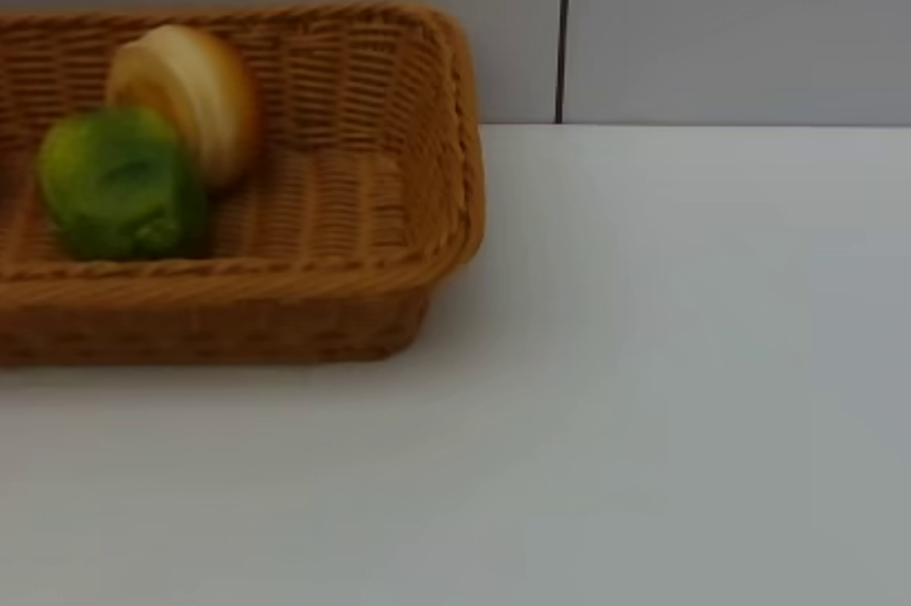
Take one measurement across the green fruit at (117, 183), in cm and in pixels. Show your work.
True size ~ 6.1 cm
Edges: (41, 183), (201, 183)
Apparent size = 201 - 41 = 160 px
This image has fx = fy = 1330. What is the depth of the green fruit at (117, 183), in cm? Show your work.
Distance from the camera = focal length * true size / apparent size = 1330 * 6.1 / 160 = 50.7 cm
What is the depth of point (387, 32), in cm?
62.2
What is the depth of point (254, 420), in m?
0.532
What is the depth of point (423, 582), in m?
0.477
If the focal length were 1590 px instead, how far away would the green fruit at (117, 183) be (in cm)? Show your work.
Distance from the camera = focal length * true size / apparent size = 1590 * 6.1 / 160 = 60.6 cm
